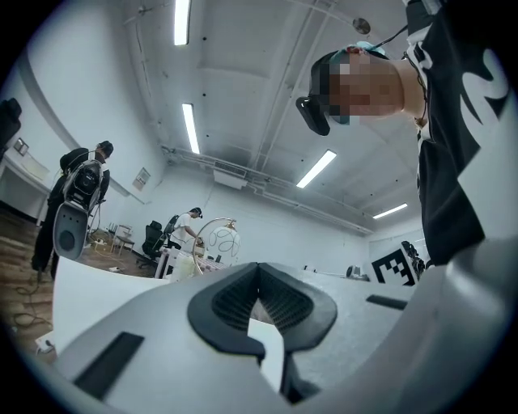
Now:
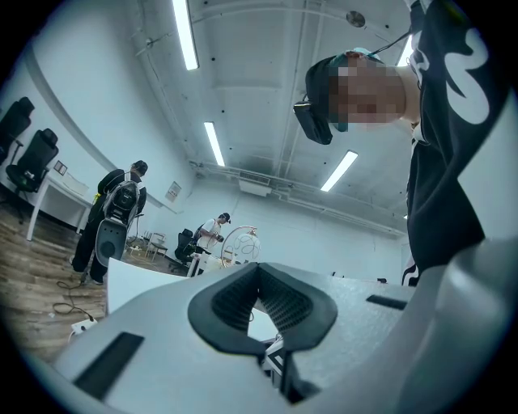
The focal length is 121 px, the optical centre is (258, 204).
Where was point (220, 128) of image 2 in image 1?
[199, 112]
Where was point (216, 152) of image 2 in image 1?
[192, 138]
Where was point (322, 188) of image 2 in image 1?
[298, 185]
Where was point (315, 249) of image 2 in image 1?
[287, 243]
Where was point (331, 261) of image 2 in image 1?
[302, 256]
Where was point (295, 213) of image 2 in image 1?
[269, 208]
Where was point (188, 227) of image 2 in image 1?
[157, 219]
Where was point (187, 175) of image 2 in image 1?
[158, 162]
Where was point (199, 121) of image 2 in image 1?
[177, 103]
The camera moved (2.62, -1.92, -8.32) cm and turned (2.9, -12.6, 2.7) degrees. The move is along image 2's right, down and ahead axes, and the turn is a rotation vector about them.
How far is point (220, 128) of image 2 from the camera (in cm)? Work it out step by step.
Same point in image 1: (199, 112)
Lens distortion: too large to triangulate
Estimated depth: about 253.6 cm
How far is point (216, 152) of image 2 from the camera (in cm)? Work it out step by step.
Same point in image 1: (192, 138)
Lens distortion: too large to triangulate
Estimated depth: about 250.7 cm
